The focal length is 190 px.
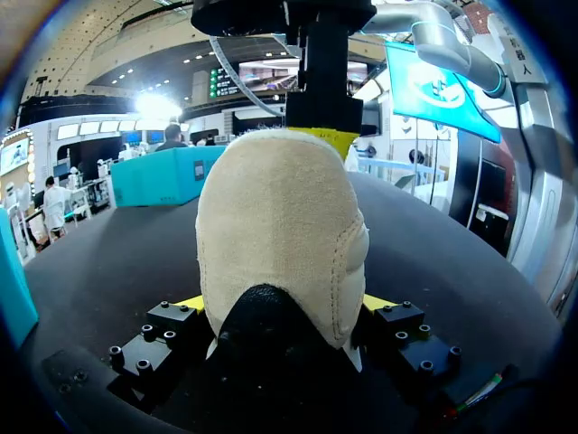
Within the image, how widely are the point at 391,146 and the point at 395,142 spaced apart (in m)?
0.222

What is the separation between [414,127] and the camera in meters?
3.015

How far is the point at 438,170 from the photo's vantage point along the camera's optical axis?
182.0 centimetres

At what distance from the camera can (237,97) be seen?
16.844 ft

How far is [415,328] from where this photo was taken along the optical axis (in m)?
0.057

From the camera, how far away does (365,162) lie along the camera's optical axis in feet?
6.216

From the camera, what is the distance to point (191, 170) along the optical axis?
17.60 inches

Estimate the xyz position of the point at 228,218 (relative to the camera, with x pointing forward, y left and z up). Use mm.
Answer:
(61, 19, 1)

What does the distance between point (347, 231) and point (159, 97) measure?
7322 mm

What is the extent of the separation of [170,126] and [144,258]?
210.5 cm

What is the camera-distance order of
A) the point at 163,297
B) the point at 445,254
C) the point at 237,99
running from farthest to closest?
1. the point at 237,99
2. the point at 445,254
3. the point at 163,297

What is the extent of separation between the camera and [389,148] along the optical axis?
172.07 inches

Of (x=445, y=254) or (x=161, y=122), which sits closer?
(x=445, y=254)

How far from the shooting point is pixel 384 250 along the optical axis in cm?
22.1

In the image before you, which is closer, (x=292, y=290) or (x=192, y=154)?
(x=292, y=290)

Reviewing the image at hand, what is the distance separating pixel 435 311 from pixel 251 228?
6.67 inches

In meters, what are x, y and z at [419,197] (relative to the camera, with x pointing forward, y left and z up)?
(1.561, -1.313, 0.237)

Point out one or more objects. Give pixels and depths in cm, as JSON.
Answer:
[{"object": "shoe", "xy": [280, 226], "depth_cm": 5.9}]
